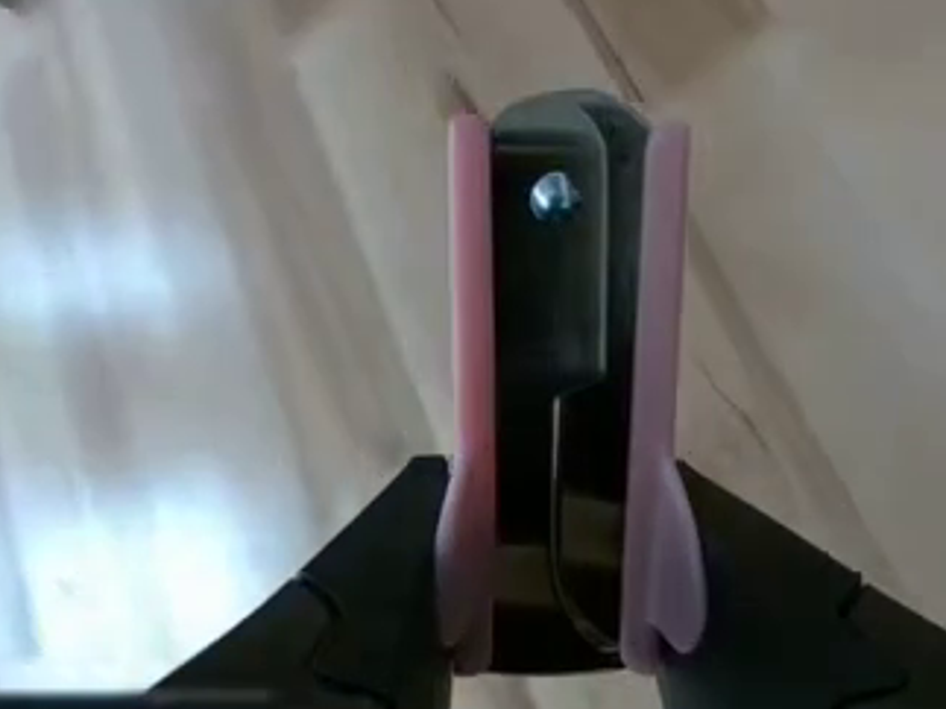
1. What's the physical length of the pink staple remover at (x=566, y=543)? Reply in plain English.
The physical length of the pink staple remover at (x=566, y=543) comes to roughly 54 mm.
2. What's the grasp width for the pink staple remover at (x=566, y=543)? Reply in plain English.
The width across the pink staple remover at (x=566, y=543) works out to 19 mm.
